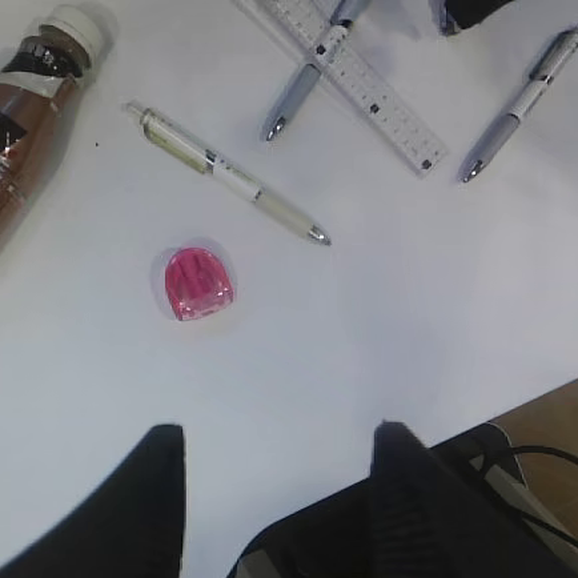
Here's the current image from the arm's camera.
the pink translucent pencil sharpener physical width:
37 mm.
